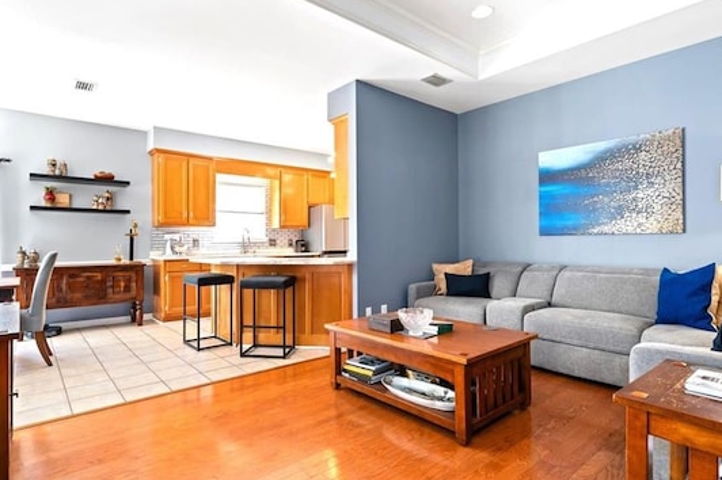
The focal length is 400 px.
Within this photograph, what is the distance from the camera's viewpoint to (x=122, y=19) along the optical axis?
113 inches

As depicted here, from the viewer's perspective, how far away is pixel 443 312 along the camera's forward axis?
4013 mm

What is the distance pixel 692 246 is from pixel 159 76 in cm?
509

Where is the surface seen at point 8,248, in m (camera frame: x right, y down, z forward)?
(-4.32, 0.11, 4.73)

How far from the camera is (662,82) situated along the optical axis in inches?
143

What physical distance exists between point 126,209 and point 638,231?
20.0 ft

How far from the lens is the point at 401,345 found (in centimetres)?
248

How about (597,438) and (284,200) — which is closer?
(597,438)

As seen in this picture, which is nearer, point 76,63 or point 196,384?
point 196,384

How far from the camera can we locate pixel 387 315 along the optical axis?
2.99 metres

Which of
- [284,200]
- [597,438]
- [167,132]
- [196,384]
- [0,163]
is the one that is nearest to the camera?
[597,438]

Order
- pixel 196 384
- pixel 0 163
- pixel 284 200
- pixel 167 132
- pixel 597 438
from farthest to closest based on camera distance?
pixel 284 200 > pixel 167 132 > pixel 0 163 > pixel 196 384 > pixel 597 438

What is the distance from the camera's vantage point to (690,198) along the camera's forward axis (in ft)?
11.5

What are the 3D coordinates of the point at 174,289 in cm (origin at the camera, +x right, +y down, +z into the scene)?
(-259, 69, 545)

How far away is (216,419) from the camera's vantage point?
246 cm

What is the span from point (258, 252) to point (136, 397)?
433 centimetres

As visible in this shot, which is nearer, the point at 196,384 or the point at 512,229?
the point at 196,384

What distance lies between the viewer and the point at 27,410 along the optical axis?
2.52m

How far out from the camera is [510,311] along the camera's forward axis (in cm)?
360

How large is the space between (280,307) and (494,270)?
92.5 inches

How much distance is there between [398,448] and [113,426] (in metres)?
1.69

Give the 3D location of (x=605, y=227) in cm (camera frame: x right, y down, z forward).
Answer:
(233, -12, 396)

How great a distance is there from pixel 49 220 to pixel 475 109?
5.61m
